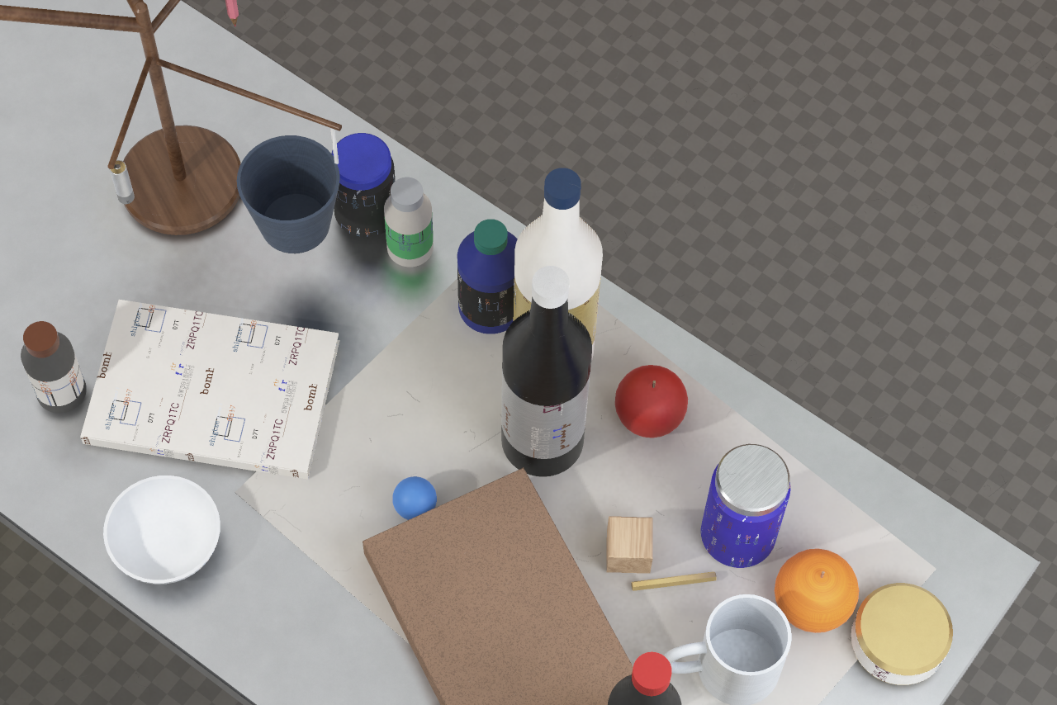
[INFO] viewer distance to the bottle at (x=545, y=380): 1.87 meters.
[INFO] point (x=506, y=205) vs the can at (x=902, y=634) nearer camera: The can at (x=902, y=634).
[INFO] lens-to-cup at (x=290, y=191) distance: 2.06 meters.
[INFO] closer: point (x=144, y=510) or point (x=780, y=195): Point (x=144, y=510).
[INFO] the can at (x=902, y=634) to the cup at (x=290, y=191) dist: 0.68 meters.
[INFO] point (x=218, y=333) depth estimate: 2.08 meters.
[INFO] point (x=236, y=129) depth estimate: 2.21 meters.
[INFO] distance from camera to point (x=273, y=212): 2.05 meters.
